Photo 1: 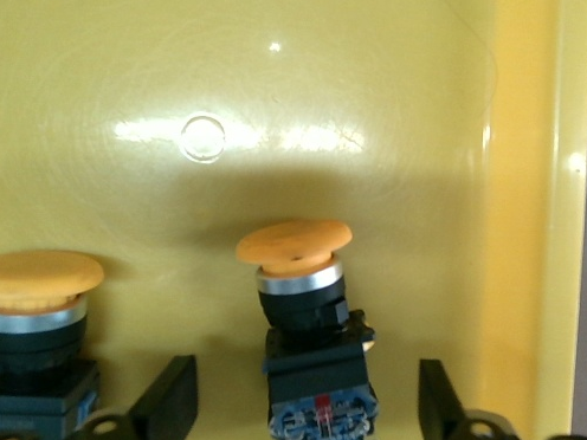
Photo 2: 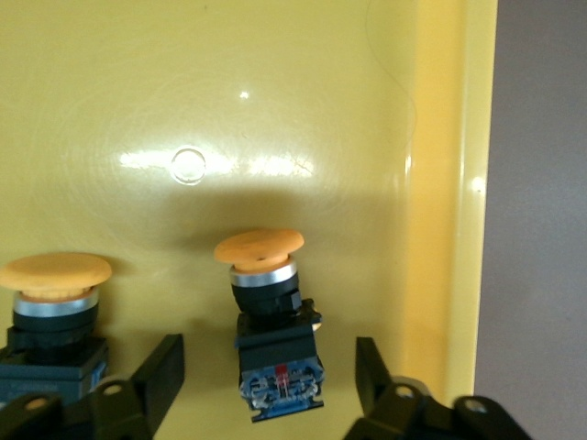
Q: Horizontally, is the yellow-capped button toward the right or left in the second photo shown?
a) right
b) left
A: b)
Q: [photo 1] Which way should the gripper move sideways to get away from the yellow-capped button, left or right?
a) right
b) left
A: a)
